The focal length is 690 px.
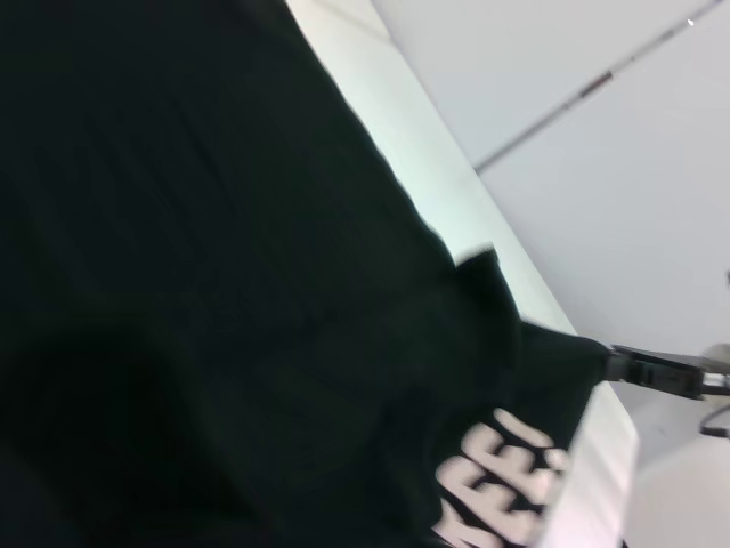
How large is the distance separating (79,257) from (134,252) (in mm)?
28

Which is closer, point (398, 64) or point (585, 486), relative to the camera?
point (585, 486)

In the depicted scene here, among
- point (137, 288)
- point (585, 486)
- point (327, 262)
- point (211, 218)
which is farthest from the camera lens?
point (585, 486)

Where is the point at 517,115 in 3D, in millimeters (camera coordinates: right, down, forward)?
(202, -206, 885)

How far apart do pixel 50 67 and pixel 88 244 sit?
9.5cm

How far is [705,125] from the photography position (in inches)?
31.70

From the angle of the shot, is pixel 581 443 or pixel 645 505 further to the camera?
pixel 645 505

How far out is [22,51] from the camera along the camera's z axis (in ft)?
1.007

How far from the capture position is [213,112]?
1.339 feet

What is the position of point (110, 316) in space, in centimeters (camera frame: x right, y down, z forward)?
(-9.3, 1.5, 26.4)

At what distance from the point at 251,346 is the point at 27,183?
0.117 metres

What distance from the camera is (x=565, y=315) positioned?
881 millimetres

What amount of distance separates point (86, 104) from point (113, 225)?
67mm

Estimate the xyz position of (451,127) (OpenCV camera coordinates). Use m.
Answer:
(0.123, -0.198, 0.917)

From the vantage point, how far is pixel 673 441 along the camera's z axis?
2.922 ft

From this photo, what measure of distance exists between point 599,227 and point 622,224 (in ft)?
0.086

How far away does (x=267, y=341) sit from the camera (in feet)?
1.106

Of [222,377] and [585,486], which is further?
[585,486]

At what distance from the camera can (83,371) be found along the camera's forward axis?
24.6 centimetres

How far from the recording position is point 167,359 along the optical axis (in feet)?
0.892

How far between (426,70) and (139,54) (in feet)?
1.979

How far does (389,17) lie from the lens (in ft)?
3.070

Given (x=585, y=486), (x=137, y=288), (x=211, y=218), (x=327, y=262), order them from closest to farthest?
1. (x=137, y=288)
2. (x=211, y=218)
3. (x=327, y=262)
4. (x=585, y=486)
